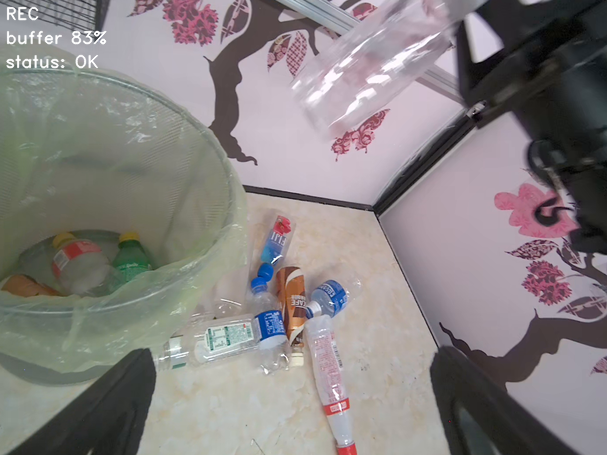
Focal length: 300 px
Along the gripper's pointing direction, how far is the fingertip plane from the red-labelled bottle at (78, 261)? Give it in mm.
265

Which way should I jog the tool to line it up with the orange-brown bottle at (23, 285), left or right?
left

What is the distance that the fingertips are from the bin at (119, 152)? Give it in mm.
372

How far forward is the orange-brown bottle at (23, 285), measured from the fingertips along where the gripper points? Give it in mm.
225

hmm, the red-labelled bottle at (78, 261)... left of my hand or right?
left

